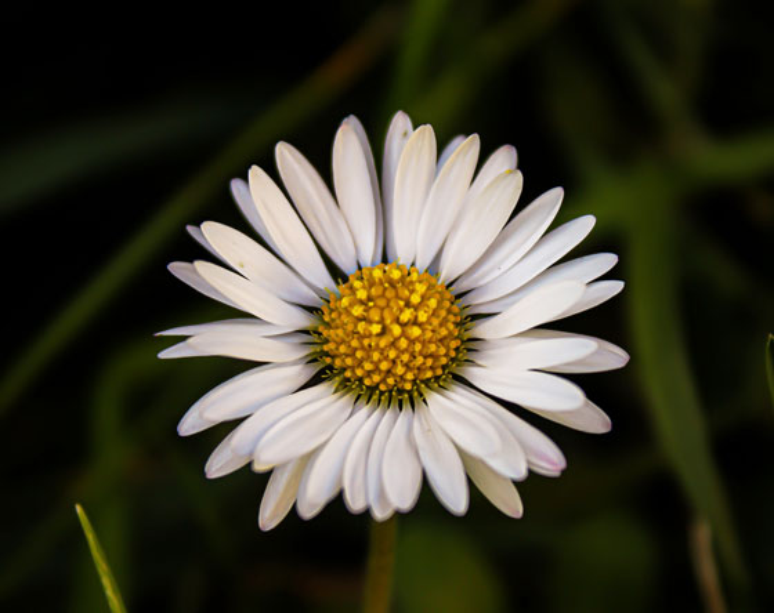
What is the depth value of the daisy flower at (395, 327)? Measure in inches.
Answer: 2.7 in
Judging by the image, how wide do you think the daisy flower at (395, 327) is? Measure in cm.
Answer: 2.3 cm
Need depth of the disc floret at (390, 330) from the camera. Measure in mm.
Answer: 69 mm
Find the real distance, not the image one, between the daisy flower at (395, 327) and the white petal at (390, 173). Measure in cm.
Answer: 0.8 cm
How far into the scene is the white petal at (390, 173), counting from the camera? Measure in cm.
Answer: 6.8 cm
